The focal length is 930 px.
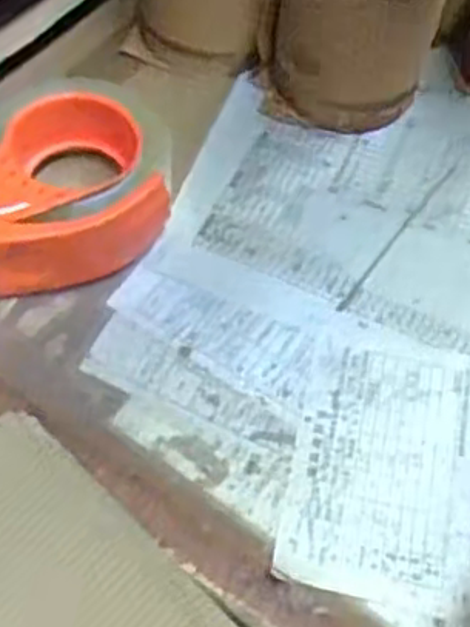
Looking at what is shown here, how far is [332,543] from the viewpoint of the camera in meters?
0.492

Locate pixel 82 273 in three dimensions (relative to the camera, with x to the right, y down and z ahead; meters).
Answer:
(-0.093, -0.025, 0.567)

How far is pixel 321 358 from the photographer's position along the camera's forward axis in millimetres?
546

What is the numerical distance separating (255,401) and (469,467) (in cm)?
12.4

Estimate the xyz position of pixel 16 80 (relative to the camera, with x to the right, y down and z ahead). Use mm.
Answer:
(-150, -160, 634)

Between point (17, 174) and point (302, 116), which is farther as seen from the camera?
point (302, 116)

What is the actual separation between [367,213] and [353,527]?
20.9 cm

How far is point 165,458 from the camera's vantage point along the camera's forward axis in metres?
0.514

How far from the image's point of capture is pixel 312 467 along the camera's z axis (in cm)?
51.4

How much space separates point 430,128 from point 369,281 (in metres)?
0.149

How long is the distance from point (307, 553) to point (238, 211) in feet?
0.729

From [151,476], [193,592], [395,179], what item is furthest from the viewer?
[395,179]

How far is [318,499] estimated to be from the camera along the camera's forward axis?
0.504 meters

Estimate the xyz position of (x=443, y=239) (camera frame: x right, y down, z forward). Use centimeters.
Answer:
(13.4, -4.8, 59.4)

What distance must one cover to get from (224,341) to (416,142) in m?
0.212

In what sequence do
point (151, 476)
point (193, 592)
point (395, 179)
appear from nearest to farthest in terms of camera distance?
point (193, 592), point (151, 476), point (395, 179)

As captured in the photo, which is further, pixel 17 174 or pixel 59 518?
pixel 17 174

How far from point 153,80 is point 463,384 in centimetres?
32.5

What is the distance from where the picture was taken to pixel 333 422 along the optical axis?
1.733 ft

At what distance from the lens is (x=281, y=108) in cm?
63.9

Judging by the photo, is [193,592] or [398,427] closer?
[193,592]

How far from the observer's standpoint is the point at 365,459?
517 millimetres

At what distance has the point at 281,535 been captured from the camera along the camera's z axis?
49.1 centimetres
